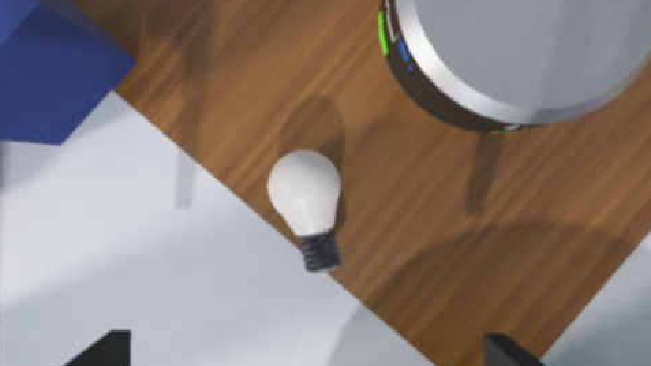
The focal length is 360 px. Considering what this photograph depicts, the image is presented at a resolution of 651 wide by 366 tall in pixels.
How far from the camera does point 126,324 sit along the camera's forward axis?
0.143 meters

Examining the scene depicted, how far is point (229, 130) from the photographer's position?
0.141 meters

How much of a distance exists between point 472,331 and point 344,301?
5.2cm

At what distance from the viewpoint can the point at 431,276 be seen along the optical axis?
5.75 inches

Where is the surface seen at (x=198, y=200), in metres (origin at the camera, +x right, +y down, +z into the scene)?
(-0.050, 0.007, 0.142)

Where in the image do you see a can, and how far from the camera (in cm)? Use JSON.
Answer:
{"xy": [523, 19], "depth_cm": 10.8}

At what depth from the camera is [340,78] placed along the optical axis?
14.2 centimetres

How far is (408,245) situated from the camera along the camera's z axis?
0.145 m

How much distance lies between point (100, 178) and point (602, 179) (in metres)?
0.197

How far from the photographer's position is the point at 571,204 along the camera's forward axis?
0.483 feet

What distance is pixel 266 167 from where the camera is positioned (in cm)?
14.2

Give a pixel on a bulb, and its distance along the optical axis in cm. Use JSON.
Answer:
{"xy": [309, 205], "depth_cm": 11.9}

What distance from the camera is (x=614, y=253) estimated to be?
0.149 m

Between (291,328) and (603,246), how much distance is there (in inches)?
5.00

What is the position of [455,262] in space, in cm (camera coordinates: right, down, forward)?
(5.1, 3.1, 14.6)
